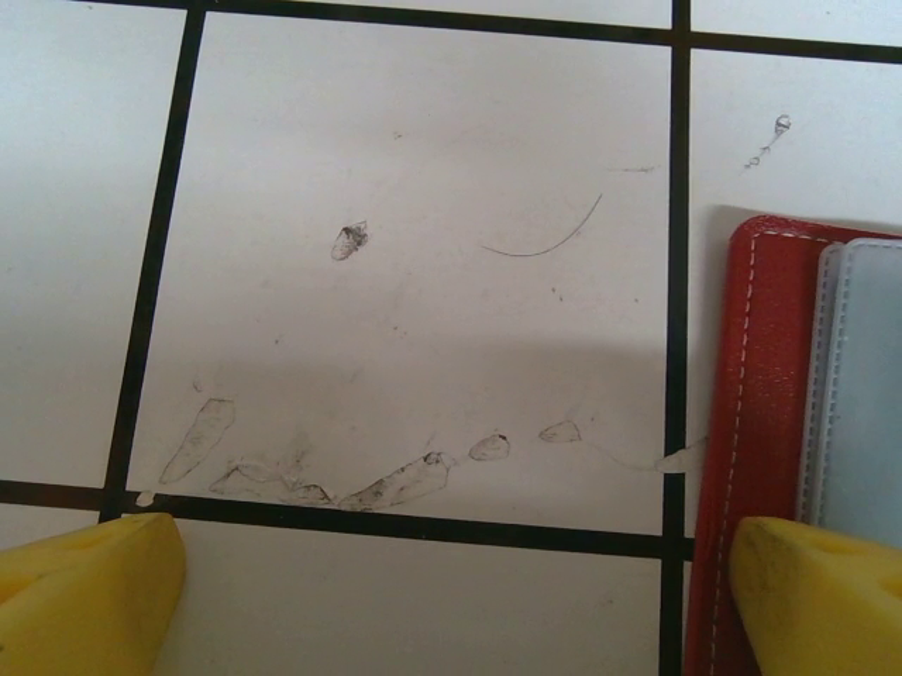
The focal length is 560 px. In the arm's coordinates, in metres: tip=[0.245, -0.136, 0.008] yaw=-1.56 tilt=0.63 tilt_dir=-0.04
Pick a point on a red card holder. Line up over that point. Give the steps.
Red card holder: pixel (750, 479)
Going straight down, the gripper lands at: (455, 540)
Offset right in the image ≈ 0.051 m
Offset up in the image ≈ 0.010 m
Image right, in the arm's axes = (cos(yaw), sin(yaw)) = (cos(-1.56), sin(-1.56)) = (0.011, -1.000)
Image up, in the arm's axes = (-sin(yaw), cos(yaw)) = (1.000, 0.011)
Move = offset right · image right + offset up · image up = 0.051 · (0.011, -1.000) + 0.010 · (1.000, 0.011) = (0.011, -0.051) m
Goal = tip + move = (0.245, -0.136) + (0.011, -0.051) = (0.256, -0.187) m
Distance to move = √(0.011² + (-0.051)²) = 0.052 m
Lined up to begin with (within 0.02 m)? 0.052 ≥ 0.02, so no
